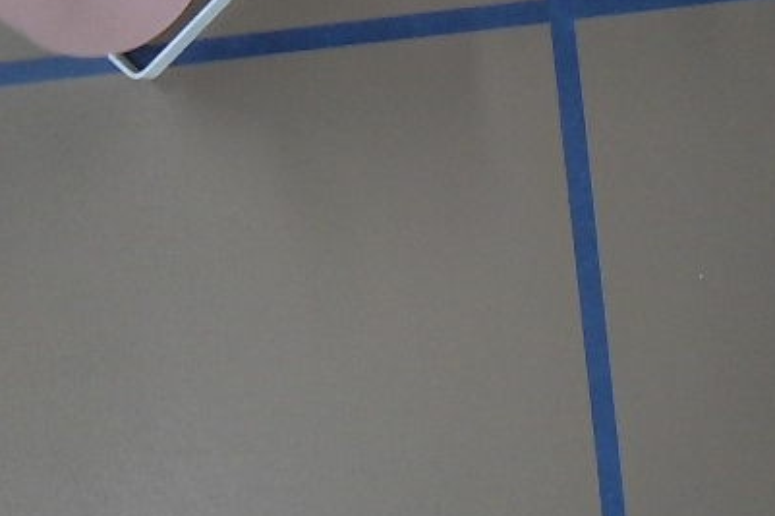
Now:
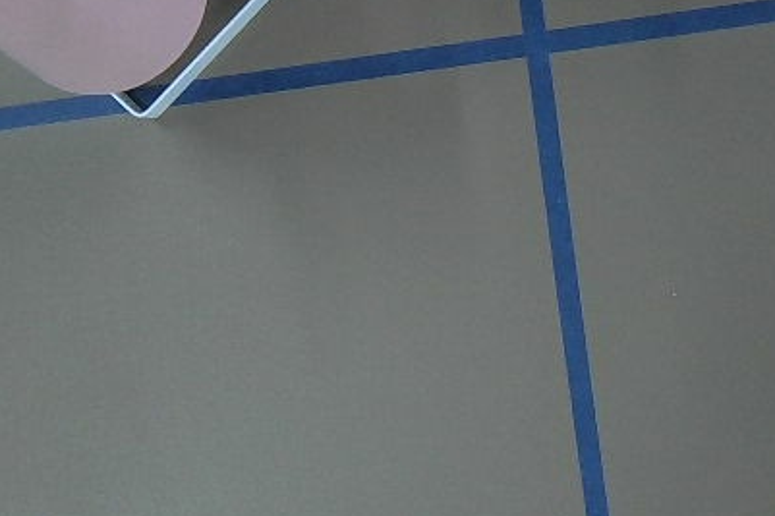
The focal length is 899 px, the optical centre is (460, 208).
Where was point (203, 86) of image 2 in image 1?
[203, 46]
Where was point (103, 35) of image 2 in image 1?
out of view
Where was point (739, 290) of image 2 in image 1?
[766, 274]
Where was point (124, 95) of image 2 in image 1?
[120, 56]
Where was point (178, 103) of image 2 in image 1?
[177, 64]
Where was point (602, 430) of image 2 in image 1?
[618, 415]
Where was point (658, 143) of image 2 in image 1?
[686, 118]
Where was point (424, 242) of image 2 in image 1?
[436, 217]
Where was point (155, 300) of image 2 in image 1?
[154, 273]
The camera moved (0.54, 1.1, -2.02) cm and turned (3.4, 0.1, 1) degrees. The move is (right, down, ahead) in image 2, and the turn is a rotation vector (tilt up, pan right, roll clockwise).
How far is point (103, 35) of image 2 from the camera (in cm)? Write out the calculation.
Match in image 1: out of view, so can't triangulate
Depth ≈ 29.6 cm
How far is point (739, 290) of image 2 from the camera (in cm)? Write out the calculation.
Match in image 1: (766, 274)
Lens distortion: small
Without the rotation = (766, 274) rotated by (-3.4, -0.1, -1) degrees = (768, 322)
Shift in y = 322 − 290 = 32 px
Pixels from centre = 322 − 208 = 114 px
Depth = (focal length × move down − pixels from centre × move ahead) / shift = (899 × 1.1 − 114 × (-2.02)) / 32 = (988.9 − (-230.28)) / 32 = 1219.18 / 32 = 38.1 cm
